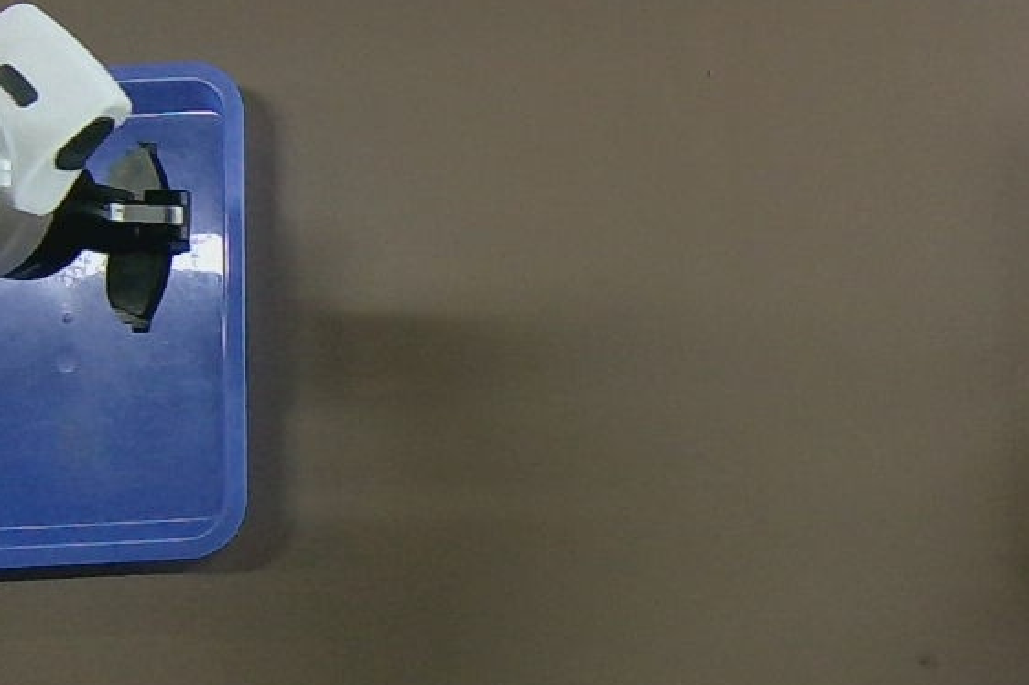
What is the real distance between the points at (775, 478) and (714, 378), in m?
0.079
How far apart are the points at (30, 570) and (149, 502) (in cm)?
8.8
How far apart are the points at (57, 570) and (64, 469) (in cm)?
6.7
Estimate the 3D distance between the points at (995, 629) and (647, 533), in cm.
24.1
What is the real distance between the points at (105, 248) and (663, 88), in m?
0.404
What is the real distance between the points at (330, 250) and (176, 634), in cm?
27.8
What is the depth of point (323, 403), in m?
0.853
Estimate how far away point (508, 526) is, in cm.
84.4
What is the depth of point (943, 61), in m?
0.884
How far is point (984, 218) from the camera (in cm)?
87.2
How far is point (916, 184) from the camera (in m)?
0.875
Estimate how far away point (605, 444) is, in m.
0.850
